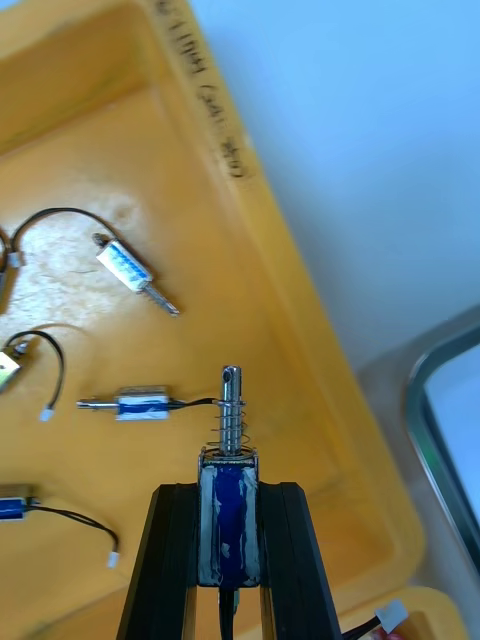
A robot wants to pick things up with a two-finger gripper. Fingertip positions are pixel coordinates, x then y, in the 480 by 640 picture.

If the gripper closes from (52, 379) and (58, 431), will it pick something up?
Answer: No

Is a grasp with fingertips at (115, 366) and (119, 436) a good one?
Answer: Yes

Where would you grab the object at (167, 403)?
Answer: [[131, 371], [134, 429]]

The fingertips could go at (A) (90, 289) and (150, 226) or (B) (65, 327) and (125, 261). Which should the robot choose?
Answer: A

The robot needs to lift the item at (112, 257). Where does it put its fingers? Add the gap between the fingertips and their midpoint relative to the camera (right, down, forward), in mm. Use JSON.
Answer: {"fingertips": [[122, 302], [165, 258]], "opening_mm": 35, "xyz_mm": [-50, -17, 225]}

